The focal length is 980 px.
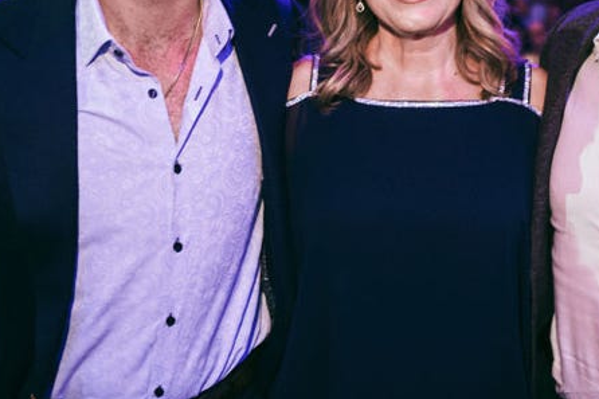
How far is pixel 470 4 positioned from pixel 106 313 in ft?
3.10

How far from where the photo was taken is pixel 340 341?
189 centimetres

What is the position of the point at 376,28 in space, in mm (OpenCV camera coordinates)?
(169, -373, 2118)

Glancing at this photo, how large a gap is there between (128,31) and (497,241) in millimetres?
815

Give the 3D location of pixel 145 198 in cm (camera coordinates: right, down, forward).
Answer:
(-27, 0, 181)

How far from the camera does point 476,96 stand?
196cm

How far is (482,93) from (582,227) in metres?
0.37

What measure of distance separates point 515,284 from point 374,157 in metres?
0.36

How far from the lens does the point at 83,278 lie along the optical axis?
184cm

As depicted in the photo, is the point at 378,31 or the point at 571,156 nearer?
the point at 571,156

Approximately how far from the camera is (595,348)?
1.73 meters

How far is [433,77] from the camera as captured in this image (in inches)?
78.7

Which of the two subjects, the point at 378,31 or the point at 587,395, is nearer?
the point at 587,395

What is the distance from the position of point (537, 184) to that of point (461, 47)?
1.20 feet

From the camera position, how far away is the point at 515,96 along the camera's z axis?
194 cm

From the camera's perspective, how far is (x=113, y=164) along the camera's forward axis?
71.4 inches

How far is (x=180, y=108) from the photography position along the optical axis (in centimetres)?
190

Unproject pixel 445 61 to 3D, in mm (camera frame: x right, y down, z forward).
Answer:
(304, -289, 2015)

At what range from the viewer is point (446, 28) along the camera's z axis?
79.7 inches

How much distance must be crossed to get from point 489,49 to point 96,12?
78 cm
